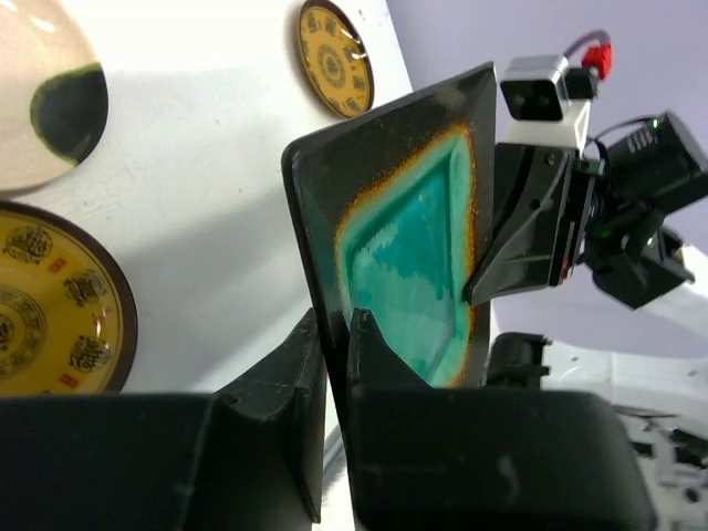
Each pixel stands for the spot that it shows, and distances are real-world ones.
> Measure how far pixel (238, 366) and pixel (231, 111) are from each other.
22.9 cm
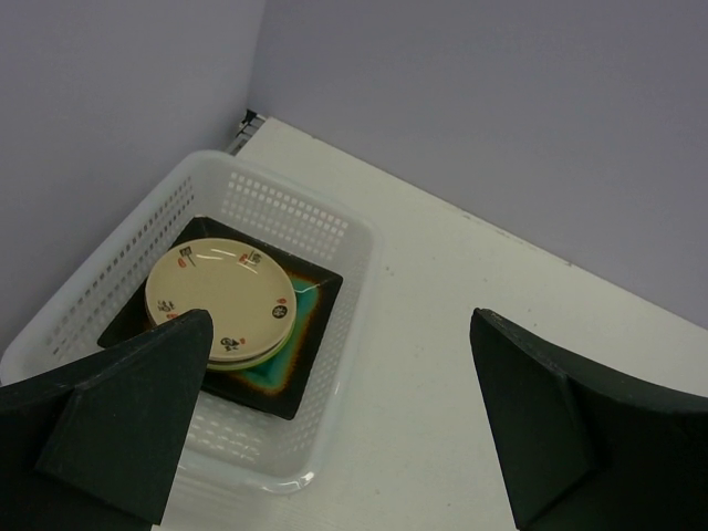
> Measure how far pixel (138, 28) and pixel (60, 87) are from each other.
10.5 cm
